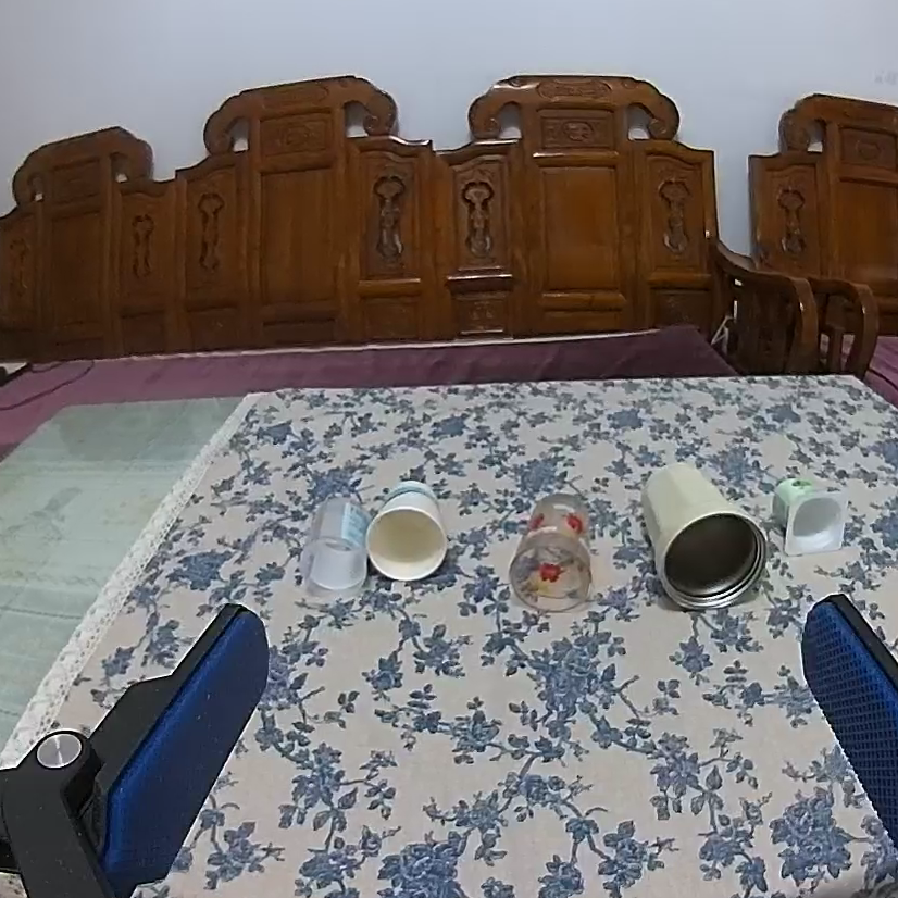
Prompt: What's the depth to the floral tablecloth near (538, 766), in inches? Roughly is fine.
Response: Around 15 inches.

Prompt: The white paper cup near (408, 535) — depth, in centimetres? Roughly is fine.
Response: Around 56 centimetres.

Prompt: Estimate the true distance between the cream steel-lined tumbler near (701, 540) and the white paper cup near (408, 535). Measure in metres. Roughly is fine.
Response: Around 0.25 metres.

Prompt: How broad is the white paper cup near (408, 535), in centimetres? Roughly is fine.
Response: Around 7 centimetres.

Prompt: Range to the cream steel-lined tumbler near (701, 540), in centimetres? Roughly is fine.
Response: Around 55 centimetres.

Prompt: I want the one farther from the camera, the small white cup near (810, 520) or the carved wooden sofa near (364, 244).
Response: The carved wooden sofa.

